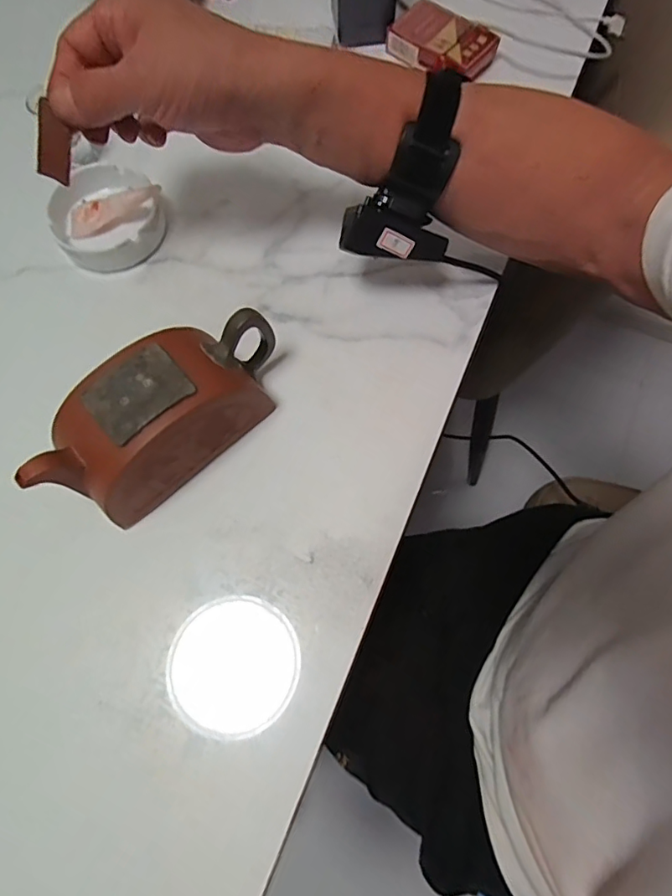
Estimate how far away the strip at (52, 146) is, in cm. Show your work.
Opposite edges: (46, 97), (45, 177)
Physical size ~ 4.7 cm
Size in pixels = sqrt((46 - 45)**2 + (177 - 97)**2) = 80 px
Focal length ~ 510 px
Depth = focal length * physical size / size in pixels = 510 * 4.7 / 80 = 30.0 cm
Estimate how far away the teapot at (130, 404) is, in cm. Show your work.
Opposite edges: (26, 488), (247, 307)
Physical size ~ 18.5 cm
Size in pixels = sqrt((247 - 26)**2 + (488 - 307)**2) = 286 px
Depth = focal length * physical size / size in pixels = 510 * 18.5 / 286 = 33.0 cm
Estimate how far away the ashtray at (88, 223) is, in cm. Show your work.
Opposite edges: (48, 218), (165, 218)
Physical size ~ 9.6 cm
Size in pixels = 165 - 48 = 117 px
Depth = focal length * physical size / size in pixels = 510 * 9.6 / 117 = 41.8 cm
